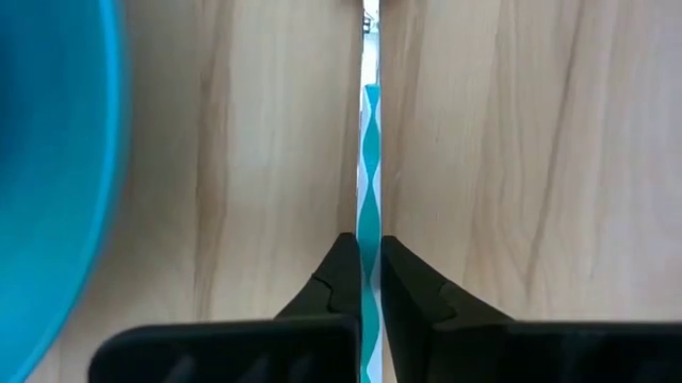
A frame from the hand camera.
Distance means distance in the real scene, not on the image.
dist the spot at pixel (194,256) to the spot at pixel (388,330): 6.7 centimeters
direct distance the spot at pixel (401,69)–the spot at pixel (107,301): 12.2 centimeters
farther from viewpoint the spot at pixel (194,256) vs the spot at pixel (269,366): the spot at pixel (194,256)
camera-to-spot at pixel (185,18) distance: 10.2 centimeters
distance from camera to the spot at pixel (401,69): 10.5 centimeters
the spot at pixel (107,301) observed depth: 11.4 centimeters
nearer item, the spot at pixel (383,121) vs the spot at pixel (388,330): the spot at pixel (388,330)
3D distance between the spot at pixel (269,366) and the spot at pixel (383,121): 8.4 centimeters
